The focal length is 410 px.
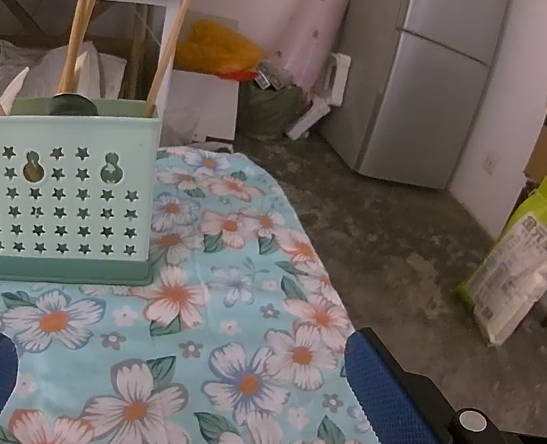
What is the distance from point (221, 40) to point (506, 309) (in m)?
1.718

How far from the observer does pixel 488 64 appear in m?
1.778

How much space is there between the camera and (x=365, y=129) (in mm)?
1889

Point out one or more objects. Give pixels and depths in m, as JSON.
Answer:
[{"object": "green holder", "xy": [43, 204], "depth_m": 0.263}]

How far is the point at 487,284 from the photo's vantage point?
1.208 m

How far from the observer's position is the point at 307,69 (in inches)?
80.46

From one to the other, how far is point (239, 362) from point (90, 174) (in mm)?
172

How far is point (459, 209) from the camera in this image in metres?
2.074

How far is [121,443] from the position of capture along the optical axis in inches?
7.83

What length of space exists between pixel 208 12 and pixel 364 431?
2.104 m

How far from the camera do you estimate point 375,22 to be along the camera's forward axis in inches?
70.01

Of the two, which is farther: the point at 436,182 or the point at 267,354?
the point at 436,182

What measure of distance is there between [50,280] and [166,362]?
11.7cm

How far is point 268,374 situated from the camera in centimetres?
28.3

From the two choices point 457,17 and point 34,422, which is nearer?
point 34,422

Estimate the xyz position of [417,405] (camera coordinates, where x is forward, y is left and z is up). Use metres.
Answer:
(0.074, -0.031, -0.036)

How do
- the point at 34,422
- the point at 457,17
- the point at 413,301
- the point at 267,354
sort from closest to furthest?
the point at 34,422
the point at 267,354
the point at 413,301
the point at 457,17

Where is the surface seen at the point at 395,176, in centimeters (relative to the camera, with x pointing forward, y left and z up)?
(201.4, -62.7, 22.5)
